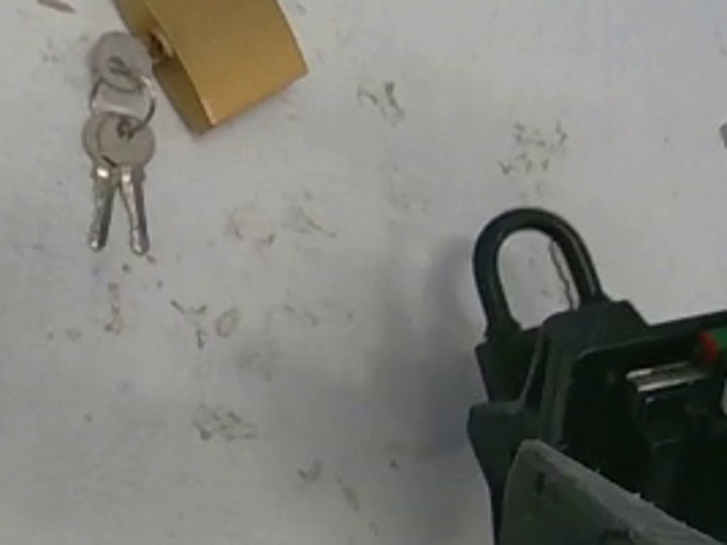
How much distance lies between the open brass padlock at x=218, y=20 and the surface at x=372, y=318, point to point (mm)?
That's roughly 111 mm.

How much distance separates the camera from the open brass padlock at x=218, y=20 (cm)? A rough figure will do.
The camera is 37 cm from the open brass padlock at x=218, y=20.

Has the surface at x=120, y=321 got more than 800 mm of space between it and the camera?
No

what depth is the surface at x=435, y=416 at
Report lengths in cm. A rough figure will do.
41 cm from the camera.

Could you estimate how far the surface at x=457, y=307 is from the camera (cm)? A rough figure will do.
The depth is 42 cm.

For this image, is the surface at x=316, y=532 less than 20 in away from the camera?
Yes

